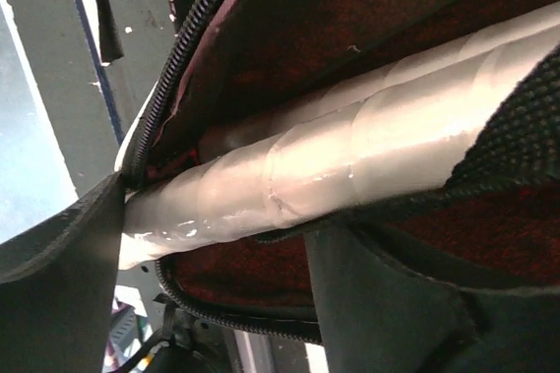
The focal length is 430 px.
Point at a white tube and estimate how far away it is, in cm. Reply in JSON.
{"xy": [381, 149], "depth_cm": 8.3}
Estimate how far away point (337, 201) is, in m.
0.091
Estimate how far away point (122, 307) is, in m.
0.111
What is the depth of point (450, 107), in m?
0.077
